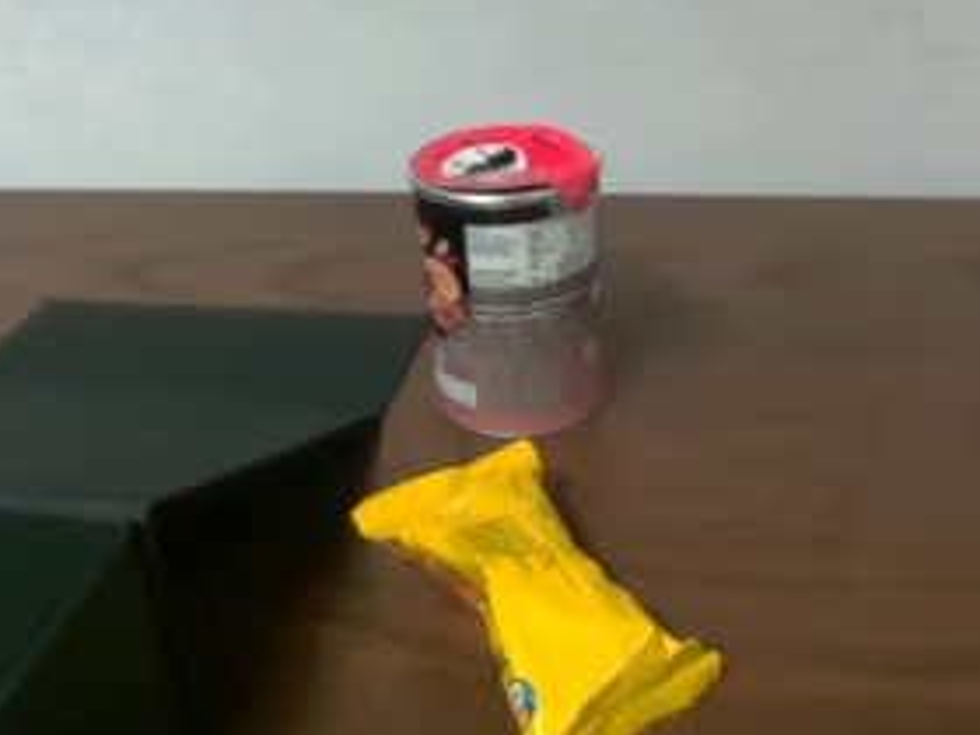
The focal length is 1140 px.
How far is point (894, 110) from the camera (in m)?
0.585
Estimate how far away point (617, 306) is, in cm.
51.4
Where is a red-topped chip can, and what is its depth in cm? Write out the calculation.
Position in the image: (502, 176)
Edges: (430, 281), (598, 278)
Size in the image = √((598 - 430)² + (281 - 278)²) = 168 px
True size ≈ 6.1 cm
Depth = focal length × true size / size in the image = 1140 × 6.1 / 168 = 41.4 cm
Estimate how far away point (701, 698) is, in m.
0.314
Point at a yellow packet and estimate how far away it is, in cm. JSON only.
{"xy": [596, 670], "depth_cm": 29.5}
